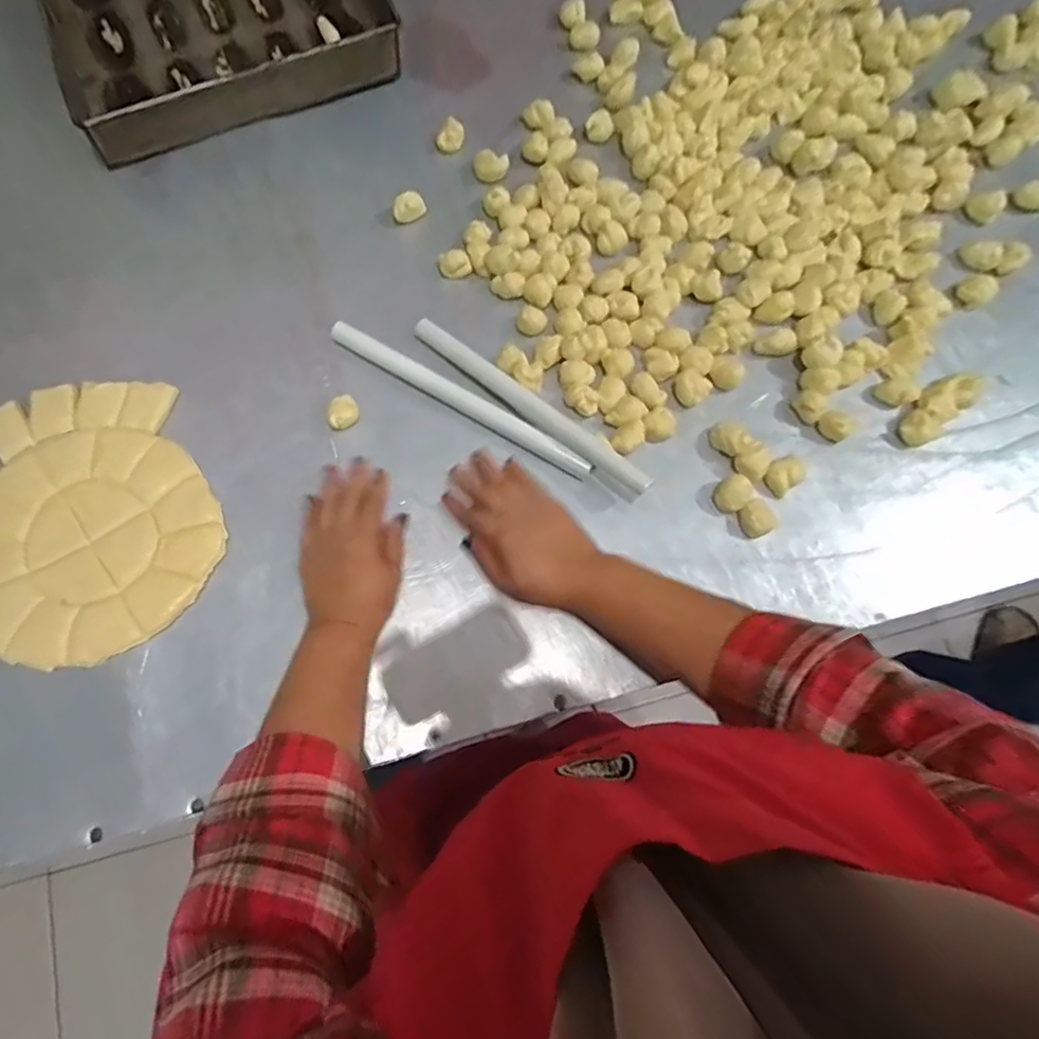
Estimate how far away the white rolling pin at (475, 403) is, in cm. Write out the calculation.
Endpoints: (331, 326), (589, 472)
Actual size ≈ 28.0 cm
Size in pixels = √((589 − 331)² + (472 − 326)²) = 296 px
Focal length ≈ 590 px
Depth = focal length × actual size / size in pixels = 590 × 28.0 / 296 = 55.8 cm
